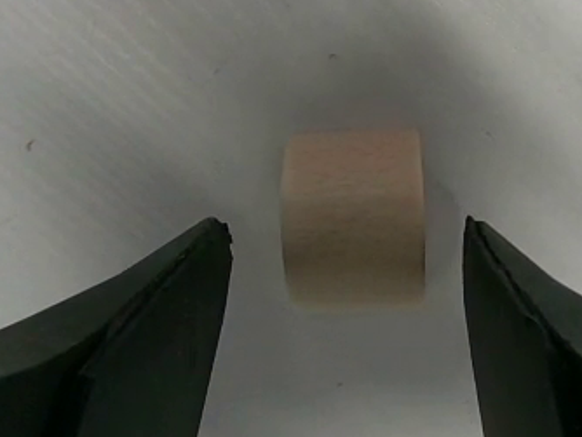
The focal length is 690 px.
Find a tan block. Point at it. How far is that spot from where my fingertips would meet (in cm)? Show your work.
Where the fingertips would meet: pixel (344, 238), depth ~ 14.9 cm
Tan block: pixel (352, 213), depth ~ 13.4 cm
Ahead = object depth - fingertip depth = 13.4 - 14.9 = -1.5 cm
Right of the fingertips ~ 0.2 cm
Down from the fingertips ~ -0.7 cm
Distance = sqrt(ahead**2 + right**2 + down**2) = sqrt((-1.5)**2 + 0.2**2 + (-0.7)**2) = 1.7 cm
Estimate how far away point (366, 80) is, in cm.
14.8
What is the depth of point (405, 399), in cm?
18.0
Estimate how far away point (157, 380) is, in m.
0.10
